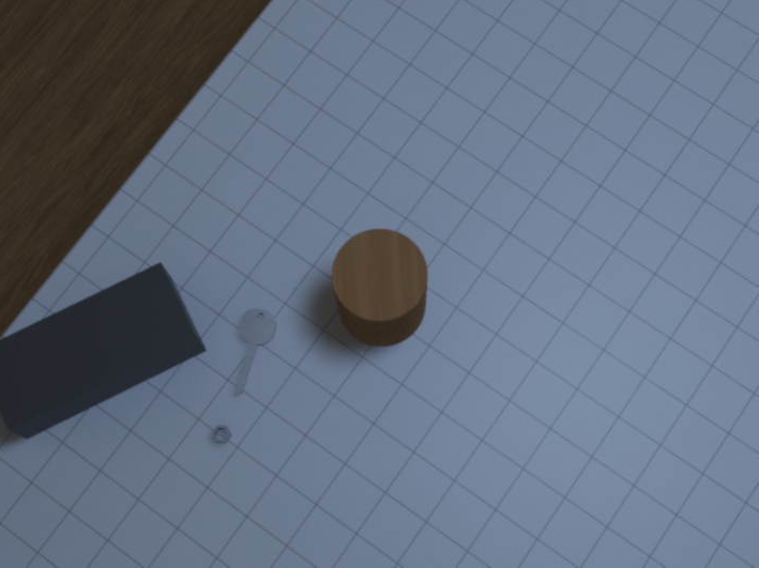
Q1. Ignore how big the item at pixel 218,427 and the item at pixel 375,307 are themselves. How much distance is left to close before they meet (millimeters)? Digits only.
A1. 89

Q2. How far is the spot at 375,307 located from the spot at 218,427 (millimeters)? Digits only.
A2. 123

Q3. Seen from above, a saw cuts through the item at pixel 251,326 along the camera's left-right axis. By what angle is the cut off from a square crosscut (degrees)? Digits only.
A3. 20

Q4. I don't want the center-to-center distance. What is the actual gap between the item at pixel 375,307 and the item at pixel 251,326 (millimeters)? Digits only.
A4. 38

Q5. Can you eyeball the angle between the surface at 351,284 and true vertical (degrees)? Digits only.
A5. 90

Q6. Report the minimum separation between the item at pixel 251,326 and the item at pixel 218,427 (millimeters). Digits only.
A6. 18

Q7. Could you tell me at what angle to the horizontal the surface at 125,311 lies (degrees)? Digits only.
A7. 0

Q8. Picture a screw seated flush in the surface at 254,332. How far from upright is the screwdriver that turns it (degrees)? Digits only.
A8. 0

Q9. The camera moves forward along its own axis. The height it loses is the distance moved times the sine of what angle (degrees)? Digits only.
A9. 75

